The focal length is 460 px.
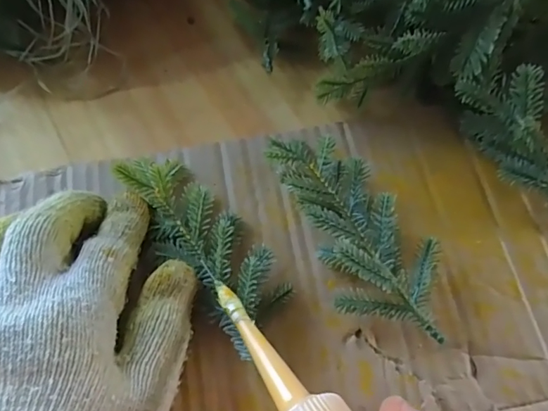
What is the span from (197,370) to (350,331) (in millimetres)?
79

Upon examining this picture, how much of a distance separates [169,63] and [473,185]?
205mm

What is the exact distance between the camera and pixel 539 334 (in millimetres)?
230

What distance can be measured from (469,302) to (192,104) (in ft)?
0.656

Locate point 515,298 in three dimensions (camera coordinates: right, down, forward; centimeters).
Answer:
(12.5, 4.8, 23.7)

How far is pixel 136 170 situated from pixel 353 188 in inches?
4.66

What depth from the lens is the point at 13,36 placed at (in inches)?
11.13

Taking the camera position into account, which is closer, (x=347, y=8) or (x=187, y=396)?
(x=187, y=396)

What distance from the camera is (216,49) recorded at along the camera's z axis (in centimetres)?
30.9

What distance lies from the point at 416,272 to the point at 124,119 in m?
0.197

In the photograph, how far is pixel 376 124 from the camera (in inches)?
11.05

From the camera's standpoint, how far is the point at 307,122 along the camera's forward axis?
283 millimetres

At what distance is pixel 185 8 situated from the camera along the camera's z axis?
1.053 feet

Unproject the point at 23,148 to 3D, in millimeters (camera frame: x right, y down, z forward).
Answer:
(-154, -35, 283)

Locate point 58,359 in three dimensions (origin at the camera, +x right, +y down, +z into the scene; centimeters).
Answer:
(-8.2, 5.9, 17.4)

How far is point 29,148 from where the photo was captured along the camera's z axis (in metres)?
0.282

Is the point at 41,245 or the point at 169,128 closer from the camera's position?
the point at 41,245

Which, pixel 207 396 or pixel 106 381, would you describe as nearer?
pixel 106 381

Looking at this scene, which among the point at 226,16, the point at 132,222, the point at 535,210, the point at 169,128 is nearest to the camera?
the point at 132,222

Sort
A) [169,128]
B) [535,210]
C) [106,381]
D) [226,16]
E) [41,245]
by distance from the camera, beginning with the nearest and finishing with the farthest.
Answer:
[106,381] → [41,245] → [535,210] → [169,128] → [226,16]

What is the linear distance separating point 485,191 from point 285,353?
0.145m

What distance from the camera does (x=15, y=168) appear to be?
277 mm

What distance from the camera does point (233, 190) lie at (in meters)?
0.264
